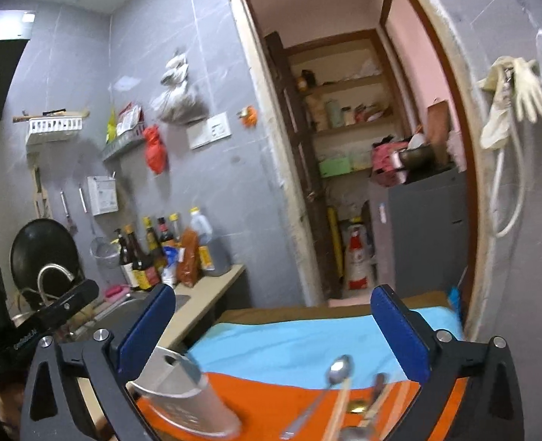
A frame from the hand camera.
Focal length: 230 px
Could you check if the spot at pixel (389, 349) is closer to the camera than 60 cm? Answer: Yep
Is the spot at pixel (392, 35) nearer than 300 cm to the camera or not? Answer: Yep
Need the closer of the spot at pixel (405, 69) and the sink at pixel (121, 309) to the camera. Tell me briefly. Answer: the sink at pixel (121, 309)
